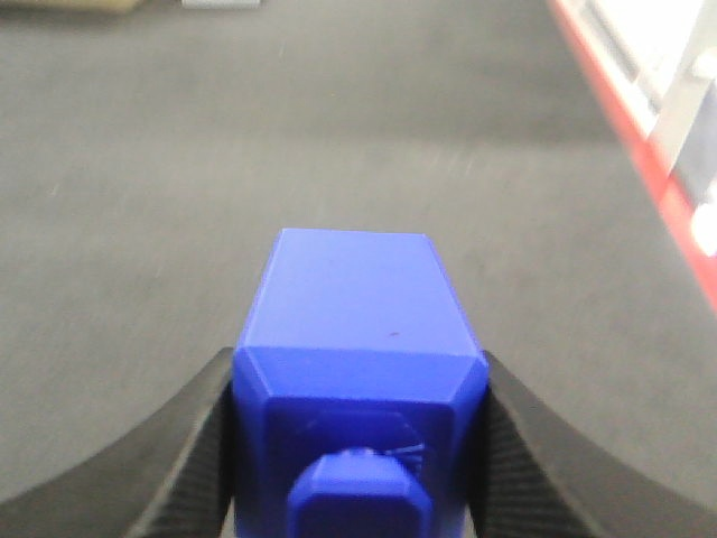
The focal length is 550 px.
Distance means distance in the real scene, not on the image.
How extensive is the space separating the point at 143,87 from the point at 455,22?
52.5cm

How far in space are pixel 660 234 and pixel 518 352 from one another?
216 mm

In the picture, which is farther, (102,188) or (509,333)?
(102,188)

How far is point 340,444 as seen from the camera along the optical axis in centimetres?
9.3

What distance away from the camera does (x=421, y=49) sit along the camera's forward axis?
86.7 centimetres

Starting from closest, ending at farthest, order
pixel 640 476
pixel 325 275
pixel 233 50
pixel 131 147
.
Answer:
pixel 640 476 → pixel 325 275 → pixel 131 147 → pixel 233 50

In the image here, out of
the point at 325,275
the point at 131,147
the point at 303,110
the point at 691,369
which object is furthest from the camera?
the point at 303,110

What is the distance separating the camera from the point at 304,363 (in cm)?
9.9

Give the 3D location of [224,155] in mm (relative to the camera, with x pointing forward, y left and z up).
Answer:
(622, 150, 108)

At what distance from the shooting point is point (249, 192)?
22.37 inches

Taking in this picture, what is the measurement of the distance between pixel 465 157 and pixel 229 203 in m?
0.267

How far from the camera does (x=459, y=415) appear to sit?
0.315ft

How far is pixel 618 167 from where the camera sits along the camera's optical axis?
612 mm

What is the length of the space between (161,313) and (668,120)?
1.932 feet

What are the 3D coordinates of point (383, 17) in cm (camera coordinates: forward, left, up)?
(97.1, -4.4, 40.8)

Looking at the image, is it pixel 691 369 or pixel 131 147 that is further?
pixel 131 147

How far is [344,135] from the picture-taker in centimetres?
66.2

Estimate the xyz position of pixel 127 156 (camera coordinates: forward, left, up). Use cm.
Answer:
(61.6, 25.6, 10.5)

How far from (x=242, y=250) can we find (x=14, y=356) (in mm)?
189

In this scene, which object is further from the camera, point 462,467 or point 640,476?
point 462,467

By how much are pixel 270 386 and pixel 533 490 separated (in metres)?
0.044

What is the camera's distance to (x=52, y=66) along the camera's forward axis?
0.794 metres

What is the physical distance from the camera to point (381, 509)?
0.081 m
